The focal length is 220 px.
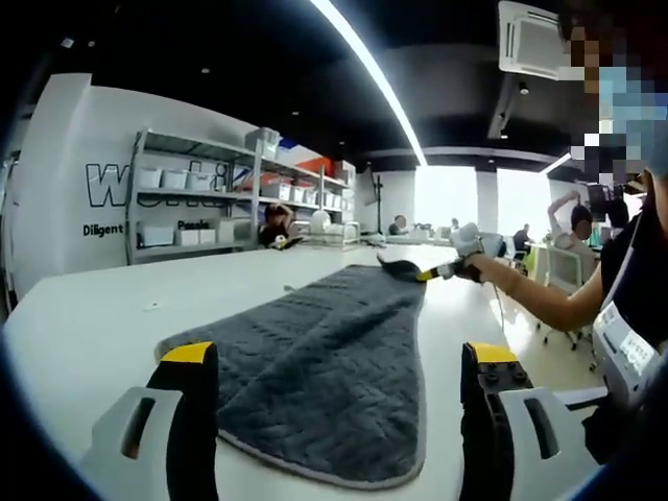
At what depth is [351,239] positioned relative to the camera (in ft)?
4.77

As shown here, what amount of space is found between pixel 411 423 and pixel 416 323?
0.22 metres

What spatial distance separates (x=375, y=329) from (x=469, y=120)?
457.5 cm

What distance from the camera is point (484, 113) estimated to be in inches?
107.22

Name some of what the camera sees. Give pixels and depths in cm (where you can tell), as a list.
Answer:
- dark grey towel [324,365]: 22.0 cm
- white table [93,324]
- long ceiling light strip [373,70]: 174.3 cm

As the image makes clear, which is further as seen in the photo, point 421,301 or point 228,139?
point 228,139

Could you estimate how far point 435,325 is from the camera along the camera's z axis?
0.33 metres

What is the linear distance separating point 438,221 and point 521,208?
2.58 metres

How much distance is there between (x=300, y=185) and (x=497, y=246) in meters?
4.02

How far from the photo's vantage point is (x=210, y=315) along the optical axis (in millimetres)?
328

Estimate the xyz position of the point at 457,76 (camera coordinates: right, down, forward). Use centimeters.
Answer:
(166.1, -239.7, 202.0)

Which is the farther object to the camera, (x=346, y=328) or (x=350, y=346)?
(x=346, y=328)

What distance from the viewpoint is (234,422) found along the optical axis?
0.399ft

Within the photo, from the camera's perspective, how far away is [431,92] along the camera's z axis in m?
2.60

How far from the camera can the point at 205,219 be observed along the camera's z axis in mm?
2550

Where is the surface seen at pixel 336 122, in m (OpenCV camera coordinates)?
(-0.029, -2.469, 3.817)

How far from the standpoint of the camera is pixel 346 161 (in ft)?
18.64
